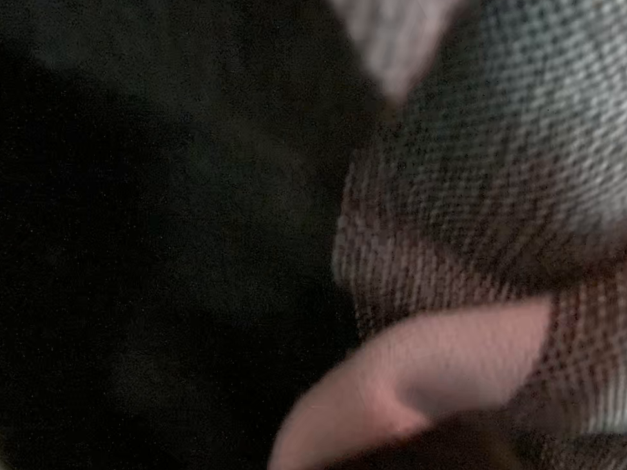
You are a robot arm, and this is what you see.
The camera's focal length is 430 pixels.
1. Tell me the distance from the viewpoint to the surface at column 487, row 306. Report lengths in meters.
About 0.072 m.
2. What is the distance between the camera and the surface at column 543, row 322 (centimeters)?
About 6.5 cm.
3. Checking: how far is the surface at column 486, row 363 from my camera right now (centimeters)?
About 6.5 cm.
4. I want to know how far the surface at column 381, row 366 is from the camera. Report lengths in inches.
About 2.7 in.
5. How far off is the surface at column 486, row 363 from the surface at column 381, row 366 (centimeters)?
About 1.7 cm.
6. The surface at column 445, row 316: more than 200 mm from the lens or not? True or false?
False.
